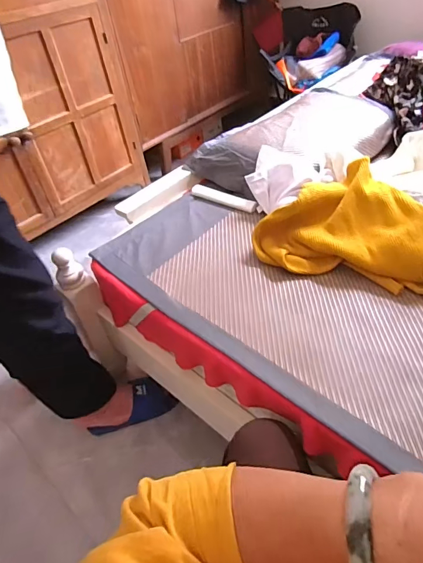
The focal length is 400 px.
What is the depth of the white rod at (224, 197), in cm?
108.1
